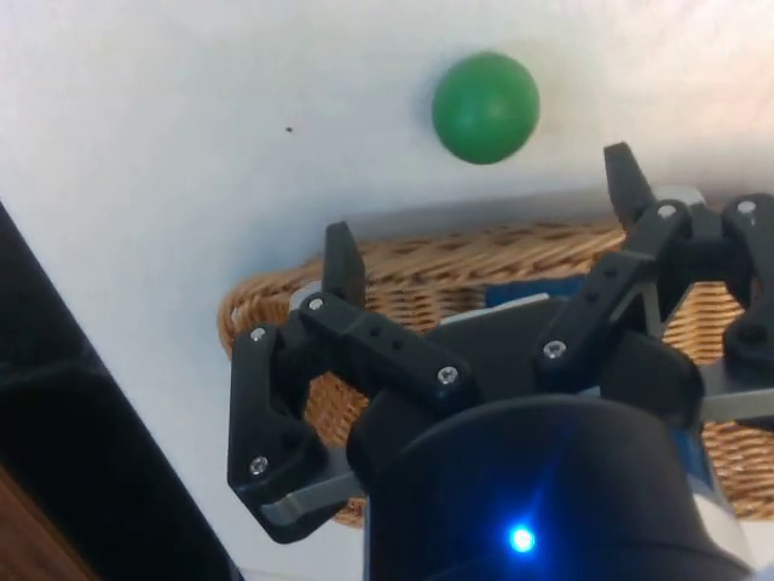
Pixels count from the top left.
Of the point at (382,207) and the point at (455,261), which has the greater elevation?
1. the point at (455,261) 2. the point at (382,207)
1
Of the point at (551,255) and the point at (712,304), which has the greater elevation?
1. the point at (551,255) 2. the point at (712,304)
1
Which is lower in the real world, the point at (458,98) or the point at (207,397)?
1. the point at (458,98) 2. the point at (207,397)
2
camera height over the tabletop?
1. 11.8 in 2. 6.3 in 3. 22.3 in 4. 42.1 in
1
